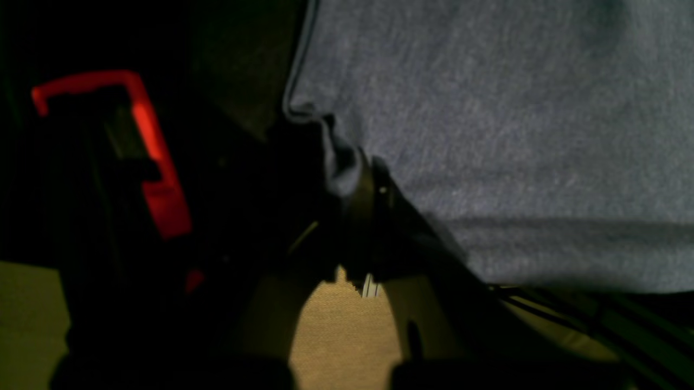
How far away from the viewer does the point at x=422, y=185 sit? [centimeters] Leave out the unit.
13.5
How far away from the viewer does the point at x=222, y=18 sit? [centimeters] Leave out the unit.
9.6
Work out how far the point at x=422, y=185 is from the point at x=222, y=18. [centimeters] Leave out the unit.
10.0
